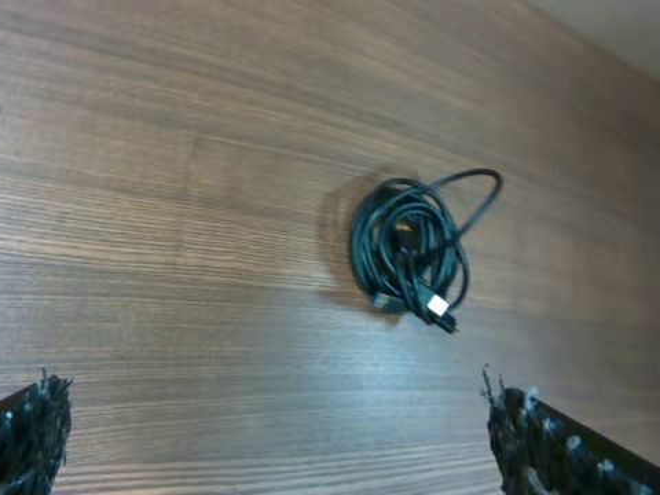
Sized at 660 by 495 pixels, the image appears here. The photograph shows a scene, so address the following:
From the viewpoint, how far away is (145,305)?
0.918 feet

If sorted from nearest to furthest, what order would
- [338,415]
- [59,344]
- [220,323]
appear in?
[59,344] < [220,323] < [338,415]

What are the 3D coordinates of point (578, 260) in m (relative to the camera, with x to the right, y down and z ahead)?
(0.300, 0.016, 0.572)

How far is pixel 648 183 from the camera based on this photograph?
702 millimetres

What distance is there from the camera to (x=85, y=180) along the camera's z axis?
0.269 m

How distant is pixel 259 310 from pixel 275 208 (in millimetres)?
79

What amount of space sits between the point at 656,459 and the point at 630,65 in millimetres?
559

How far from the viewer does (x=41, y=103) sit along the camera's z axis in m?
0.259

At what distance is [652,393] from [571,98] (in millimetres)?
407

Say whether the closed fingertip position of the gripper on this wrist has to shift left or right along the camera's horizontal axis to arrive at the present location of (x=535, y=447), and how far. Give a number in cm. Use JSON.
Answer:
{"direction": "right", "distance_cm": 4.7}

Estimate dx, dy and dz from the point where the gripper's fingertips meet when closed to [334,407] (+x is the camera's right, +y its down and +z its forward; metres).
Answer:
(0.013, 0.092, 0.257)

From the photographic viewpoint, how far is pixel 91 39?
0.281m

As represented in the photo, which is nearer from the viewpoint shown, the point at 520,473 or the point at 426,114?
the point at 520,473

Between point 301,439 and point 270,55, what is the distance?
0.302 metres

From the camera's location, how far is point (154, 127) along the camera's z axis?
0.298m

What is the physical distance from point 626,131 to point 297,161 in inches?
22.26

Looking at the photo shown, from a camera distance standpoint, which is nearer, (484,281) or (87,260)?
(87,260)

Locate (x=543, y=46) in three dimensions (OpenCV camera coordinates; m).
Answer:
(0.269, -0.256, 0.591)

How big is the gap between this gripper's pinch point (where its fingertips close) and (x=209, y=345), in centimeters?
22.2

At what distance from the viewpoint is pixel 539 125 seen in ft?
1.848

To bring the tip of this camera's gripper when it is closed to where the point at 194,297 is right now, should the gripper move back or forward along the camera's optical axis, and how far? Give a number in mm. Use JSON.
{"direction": "forward", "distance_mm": 205}

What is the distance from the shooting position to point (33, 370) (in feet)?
0.788

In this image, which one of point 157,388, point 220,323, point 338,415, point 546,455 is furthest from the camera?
point 338,415

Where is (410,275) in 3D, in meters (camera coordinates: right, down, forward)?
(0.062, 0.022, 0.358)

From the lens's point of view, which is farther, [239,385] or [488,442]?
[488,442]

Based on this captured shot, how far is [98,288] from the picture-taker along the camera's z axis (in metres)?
0.265

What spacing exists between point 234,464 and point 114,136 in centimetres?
23.6
